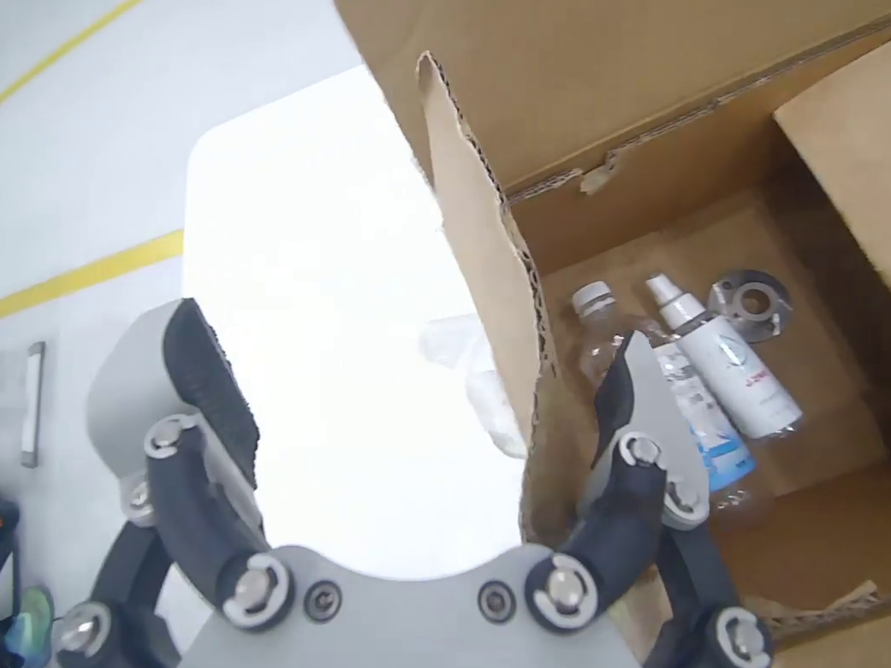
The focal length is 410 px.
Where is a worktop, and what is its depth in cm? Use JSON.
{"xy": [294, 200], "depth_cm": 48.8}
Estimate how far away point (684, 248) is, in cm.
33.0
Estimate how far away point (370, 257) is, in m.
0.44
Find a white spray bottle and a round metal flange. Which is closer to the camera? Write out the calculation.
White spray bottle: at (738, 372), depth ≈ 26.5 cm
Round metal flange: at (749, 304), depth ≈ 29.9 cm
Compare the depths: 26.5 < 29.9
Answer: white spray bottle
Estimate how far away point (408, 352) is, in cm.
40.2
